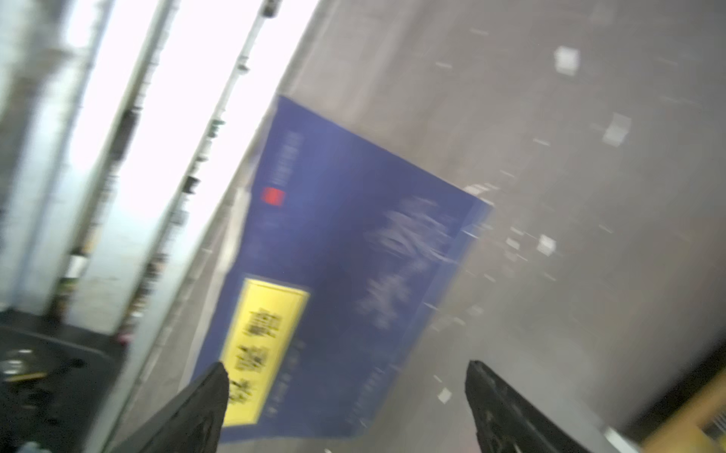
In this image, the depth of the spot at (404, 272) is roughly 14 cm.
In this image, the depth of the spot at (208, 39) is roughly 10 cm.
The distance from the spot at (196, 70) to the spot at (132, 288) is 10 cm.
